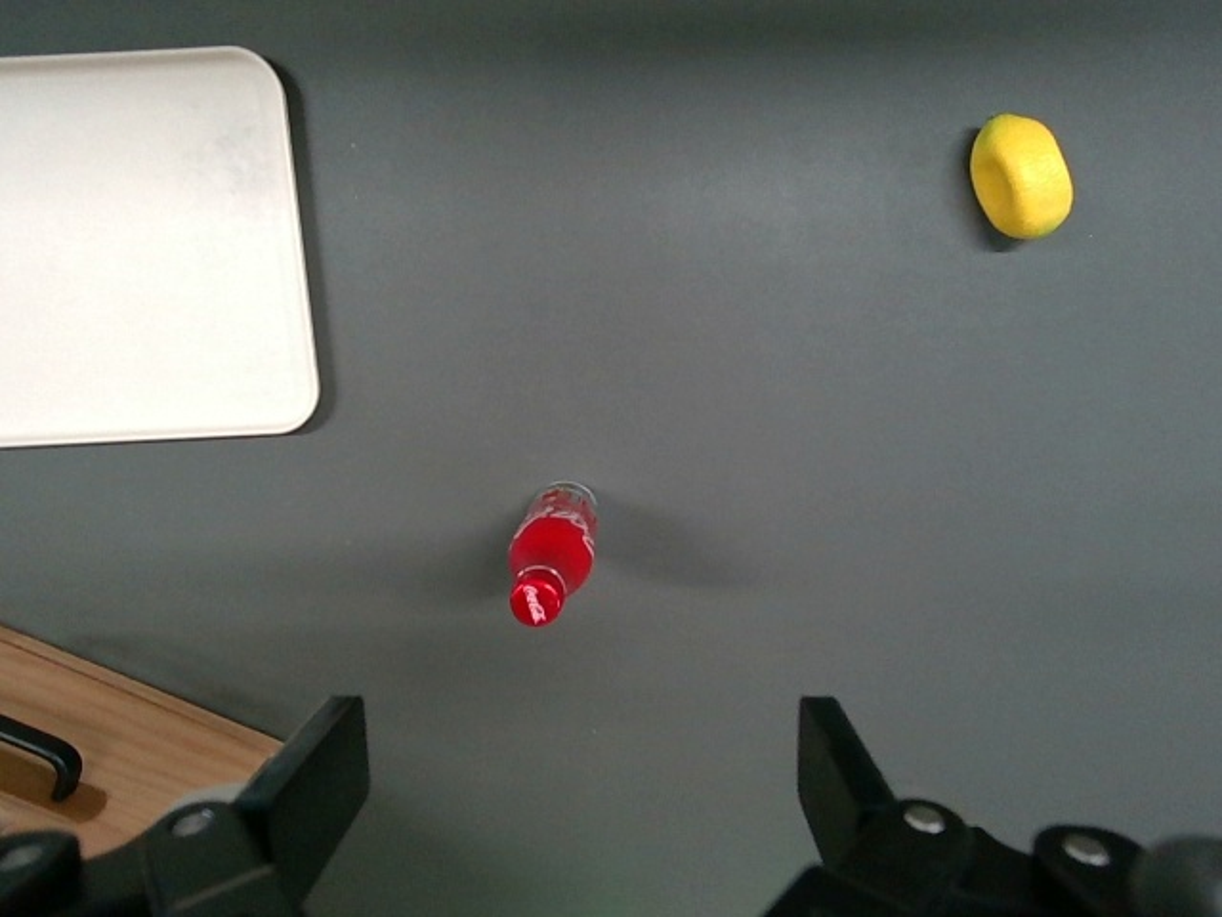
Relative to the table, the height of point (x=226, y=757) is 3.7 cm.
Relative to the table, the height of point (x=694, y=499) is 0.0 cm.
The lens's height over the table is 54.9 cm.
